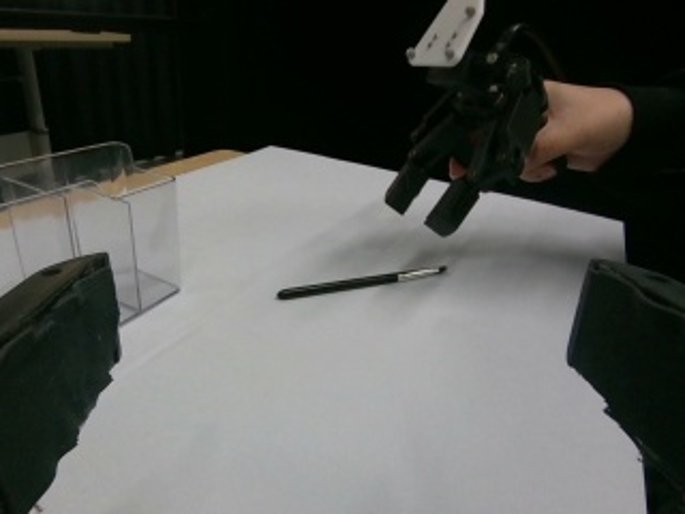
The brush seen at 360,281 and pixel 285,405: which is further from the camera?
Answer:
the brush seen at 360,281
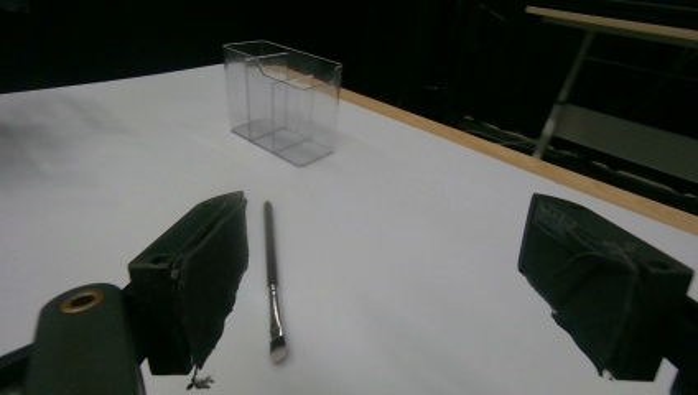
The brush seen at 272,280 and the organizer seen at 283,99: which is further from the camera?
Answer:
the organizer
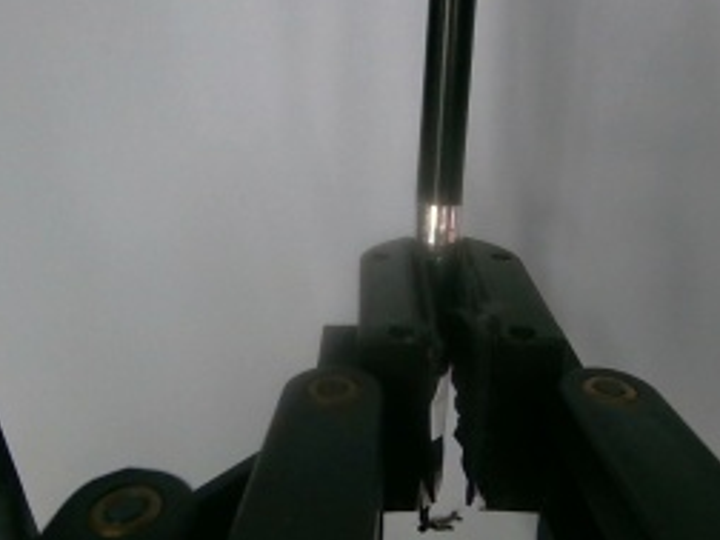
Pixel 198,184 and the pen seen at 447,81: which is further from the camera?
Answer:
pixel 198,184
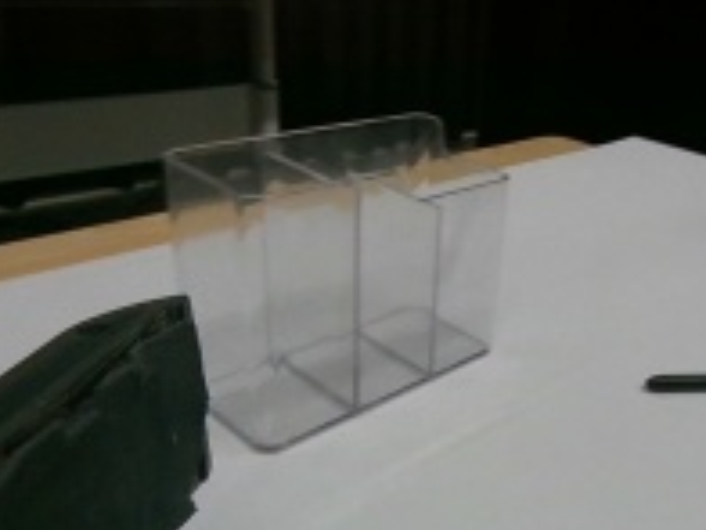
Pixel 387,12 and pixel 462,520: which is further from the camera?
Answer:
pixel 387,12
